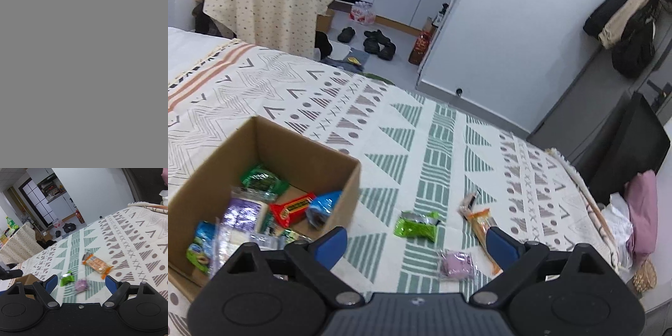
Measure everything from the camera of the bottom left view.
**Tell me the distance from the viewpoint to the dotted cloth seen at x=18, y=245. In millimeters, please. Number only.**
820

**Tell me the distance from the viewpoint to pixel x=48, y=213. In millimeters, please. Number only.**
2982

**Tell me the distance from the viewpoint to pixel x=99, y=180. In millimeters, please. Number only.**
1096

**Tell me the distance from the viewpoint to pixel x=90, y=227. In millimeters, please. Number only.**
545

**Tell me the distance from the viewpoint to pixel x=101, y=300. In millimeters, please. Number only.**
220

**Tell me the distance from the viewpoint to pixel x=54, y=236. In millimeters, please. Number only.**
2158

